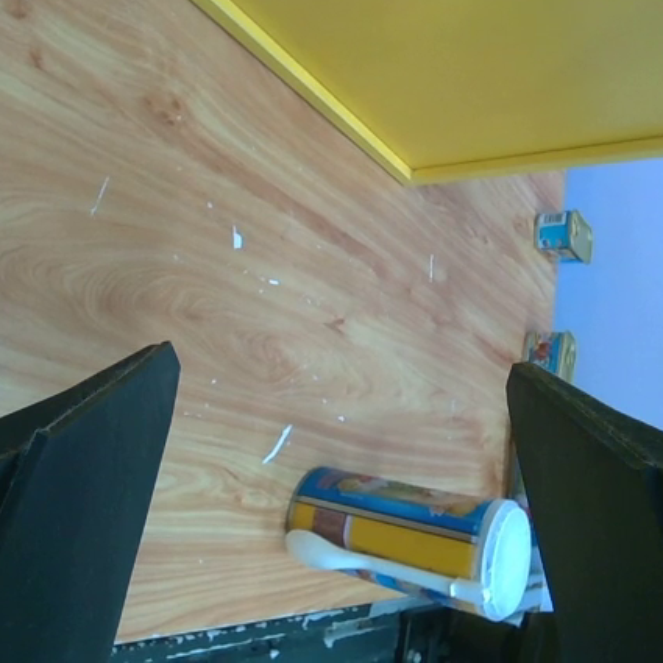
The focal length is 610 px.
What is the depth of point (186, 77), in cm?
34.1
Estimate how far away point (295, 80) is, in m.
0.402
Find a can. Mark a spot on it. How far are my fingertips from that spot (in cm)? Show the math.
Where the fingertips would meet: pixel (340, 370), depth ≈ 14.9 cm
Can: pixel (436, 531), depth ≈ 34.5 cm
Ahead = object depth - fingertip depth = 34.5 - 14.9 = 19.6 cm
Right of the fingertips ≈ 5.3 cm
Down from the fingertips ≈ 11.6 cm
Straight-line distance = √(ahead² + right² + down²) = √(19.6² + 5.3² + 11.6²) = 23.4 cm
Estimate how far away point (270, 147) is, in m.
0.397
